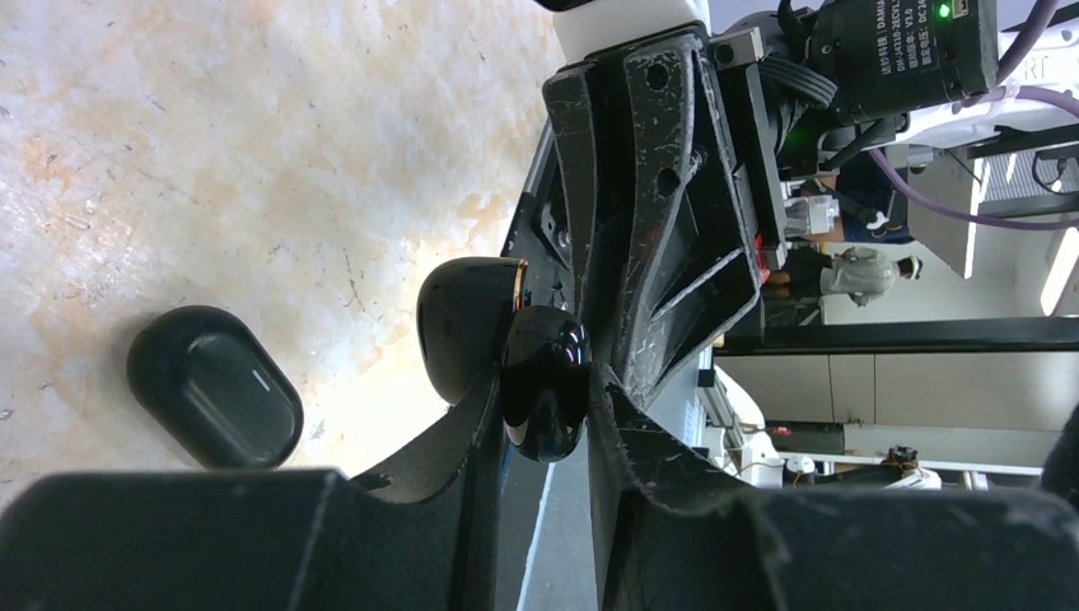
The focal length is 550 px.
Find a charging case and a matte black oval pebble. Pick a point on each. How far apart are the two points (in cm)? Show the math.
Charging case: pixel (545, 390), depth ≈ 12.8 cm
Matte black oval pebble: pixel (213, 387), depth ≈ 17.6 cm
Gap across the image ≈ 10.7 cm
Depth gap = 17.6 - 12.8 = 4.8 cm
Straight-line distance = √(gap across the image² + depth gap²) = √(10.7² + 4.8²) = 11.7 cm
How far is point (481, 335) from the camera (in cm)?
14.0
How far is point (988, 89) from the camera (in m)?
0.200
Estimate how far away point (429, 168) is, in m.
0.314
